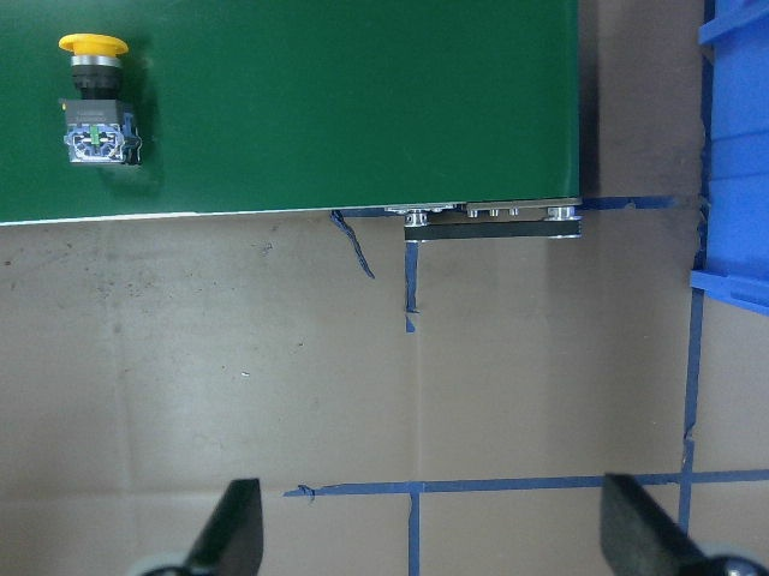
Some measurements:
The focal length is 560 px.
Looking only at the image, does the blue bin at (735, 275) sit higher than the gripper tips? Yes.
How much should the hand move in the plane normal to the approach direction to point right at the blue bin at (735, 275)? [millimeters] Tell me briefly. Go 242 mm right and 45 mm up.
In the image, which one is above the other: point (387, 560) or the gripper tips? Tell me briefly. The gripper tips appear above point (387, 560) in the image.
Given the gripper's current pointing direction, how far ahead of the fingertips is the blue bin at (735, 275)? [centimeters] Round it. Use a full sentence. The forward distance from the fingertips along the approach axis to the blue bin at (735, 275) is 25 cm.
